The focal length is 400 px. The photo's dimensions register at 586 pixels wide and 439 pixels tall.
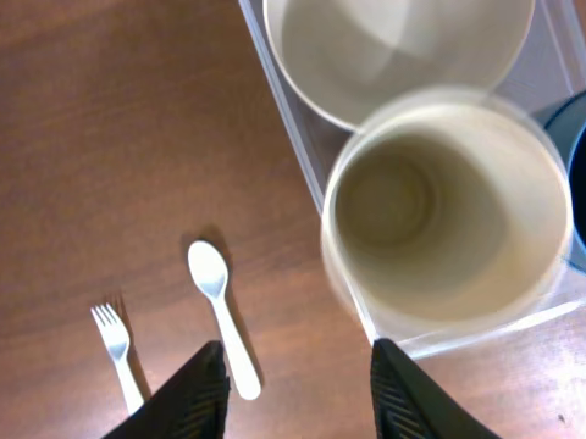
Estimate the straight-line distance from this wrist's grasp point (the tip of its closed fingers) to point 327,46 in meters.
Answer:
0.278

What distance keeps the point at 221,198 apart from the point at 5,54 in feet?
0.795

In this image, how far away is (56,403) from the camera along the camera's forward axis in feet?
1.340

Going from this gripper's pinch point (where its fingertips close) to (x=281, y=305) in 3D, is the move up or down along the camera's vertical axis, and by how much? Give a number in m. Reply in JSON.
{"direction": "down", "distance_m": 0.047}

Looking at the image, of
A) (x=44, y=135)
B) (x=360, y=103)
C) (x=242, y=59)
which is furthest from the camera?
(x=44, y=135)

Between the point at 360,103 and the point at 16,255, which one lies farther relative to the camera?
the point at 16,255

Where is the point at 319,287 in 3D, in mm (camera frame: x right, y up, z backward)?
(25, -63, -369)

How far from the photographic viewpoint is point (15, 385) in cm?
41.1

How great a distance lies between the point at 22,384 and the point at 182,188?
0.268 metres

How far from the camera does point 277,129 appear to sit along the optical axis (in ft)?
1.167

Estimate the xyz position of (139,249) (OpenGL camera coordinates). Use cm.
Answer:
(-14.6, -2.9, -38.1)

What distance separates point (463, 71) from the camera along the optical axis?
0.291 m

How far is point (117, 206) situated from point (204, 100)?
13.0 centimetres

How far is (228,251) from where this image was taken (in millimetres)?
373

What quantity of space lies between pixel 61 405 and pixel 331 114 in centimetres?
39.7

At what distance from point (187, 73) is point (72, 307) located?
0.254 m

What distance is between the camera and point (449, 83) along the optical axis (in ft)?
0.985

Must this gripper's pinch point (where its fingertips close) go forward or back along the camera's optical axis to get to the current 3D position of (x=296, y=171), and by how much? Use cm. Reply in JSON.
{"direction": "forward", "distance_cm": 26.4}

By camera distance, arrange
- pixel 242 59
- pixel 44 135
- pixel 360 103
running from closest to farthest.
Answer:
pixel 360 103 → pixel 242 59 → pixel 44 135

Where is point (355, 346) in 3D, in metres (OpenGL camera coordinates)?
(0.060, -0.121, -0.373)

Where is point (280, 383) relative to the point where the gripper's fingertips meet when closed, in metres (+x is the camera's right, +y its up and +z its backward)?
(-0.014, -0.125, -0.289)

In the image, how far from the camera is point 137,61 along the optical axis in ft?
1.183

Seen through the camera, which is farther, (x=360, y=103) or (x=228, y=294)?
(x=228, y=294)

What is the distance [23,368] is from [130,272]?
0.158 meters

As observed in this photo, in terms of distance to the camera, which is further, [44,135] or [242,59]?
[44,135]

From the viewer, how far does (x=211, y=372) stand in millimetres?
80

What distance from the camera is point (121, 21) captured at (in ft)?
1.174
